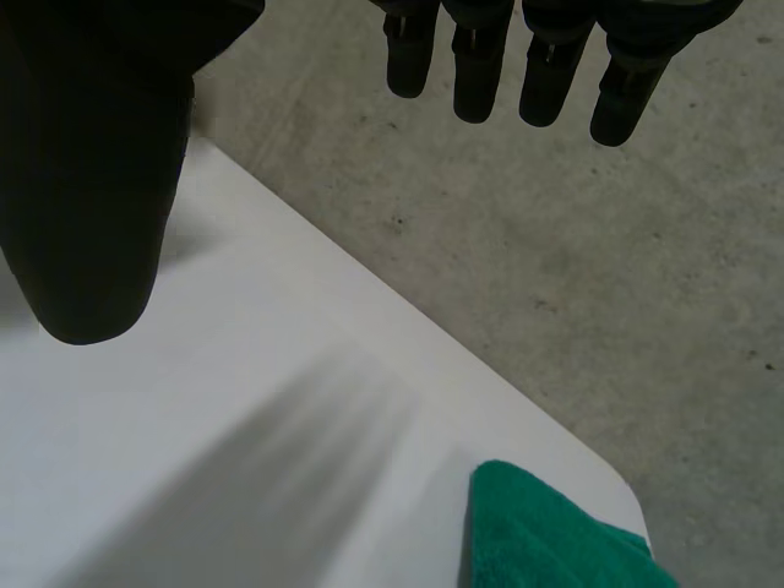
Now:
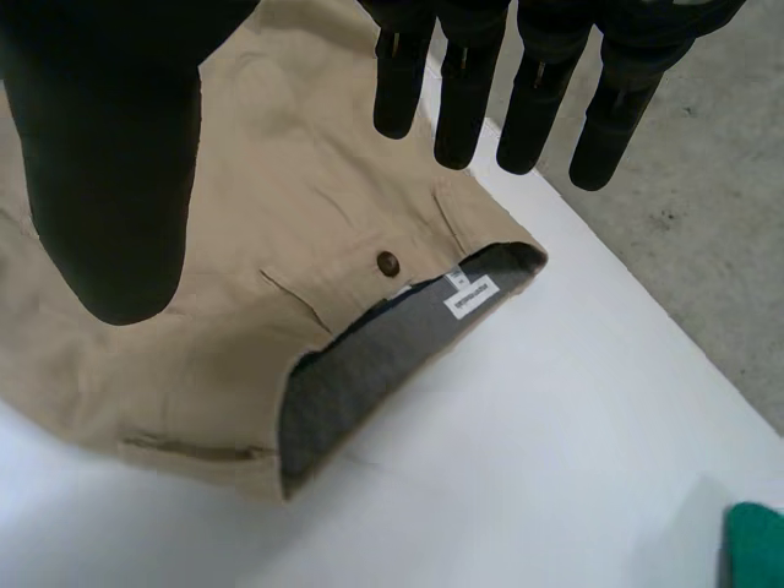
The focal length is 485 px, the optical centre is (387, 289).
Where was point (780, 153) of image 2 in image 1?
[466, 155]
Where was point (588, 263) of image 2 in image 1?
[333, 276]
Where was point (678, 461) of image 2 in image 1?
[425, 444]
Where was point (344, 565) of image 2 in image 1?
out of view
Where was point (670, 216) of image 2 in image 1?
[399, 220]
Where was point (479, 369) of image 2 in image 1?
[185, 406]
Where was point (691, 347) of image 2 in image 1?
[442, 335]
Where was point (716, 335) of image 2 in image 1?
[459, 320]
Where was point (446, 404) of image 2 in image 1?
[133, 456]
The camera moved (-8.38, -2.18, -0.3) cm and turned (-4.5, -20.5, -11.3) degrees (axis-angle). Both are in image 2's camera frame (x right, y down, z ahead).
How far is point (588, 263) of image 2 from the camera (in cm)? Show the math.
In image 1: (333, 276)
Lens distortion: small
With the camera's turn undone = (333, 276) rotated by (4.5, 20.5, 11.3) degrees = (516, 244)
Parallax in x = 516 - 588 = -72 px
Pixels from centre = 516 - 387 = 129 px
Depth = (focal length * move right - pixels from centre * move ahead) / parallax = (485 * (-8.38) - 129 * (-0.3)) / (-72) = (-4064.3 - (-38.7)) / (-72) = -4025.6 / (-72) = 55.9 cm
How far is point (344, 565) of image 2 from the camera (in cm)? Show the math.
In image 1: out of view, so can't triangulate
Depth: about 20.2 cm
